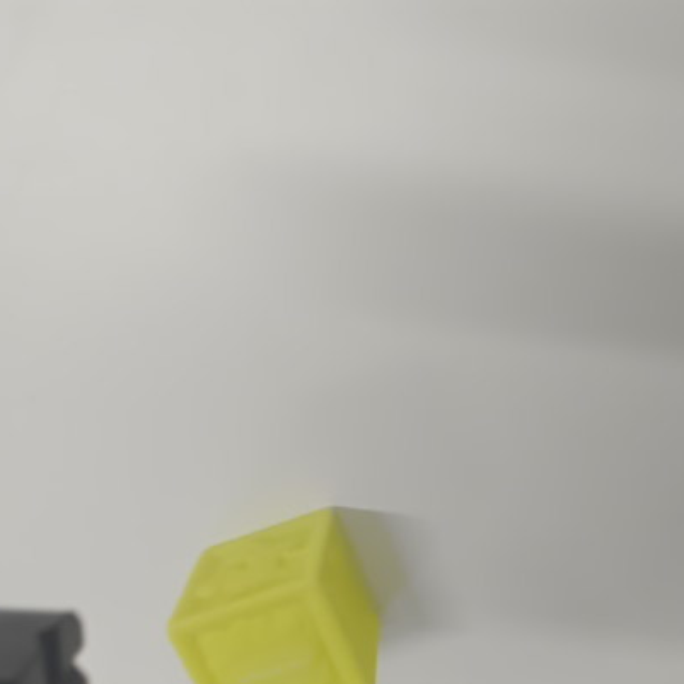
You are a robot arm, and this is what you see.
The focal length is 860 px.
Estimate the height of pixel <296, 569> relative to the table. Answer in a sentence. It's 3.7 centimetres up.
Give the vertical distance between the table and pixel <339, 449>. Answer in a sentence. Its height is 0.0 centimetres.
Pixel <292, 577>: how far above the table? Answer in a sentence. It's 4.2 centimetres up.
